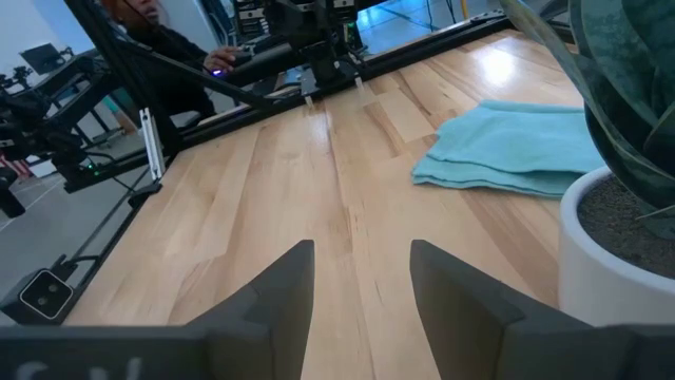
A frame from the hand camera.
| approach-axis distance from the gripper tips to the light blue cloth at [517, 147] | 0.231 metres |
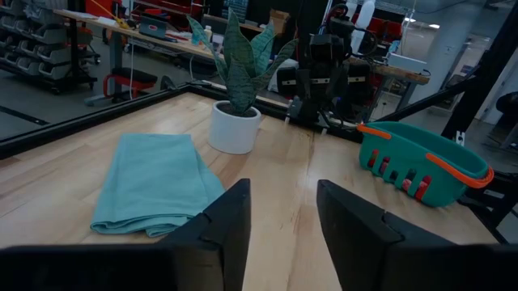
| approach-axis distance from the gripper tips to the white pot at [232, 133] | 0.363 metres |
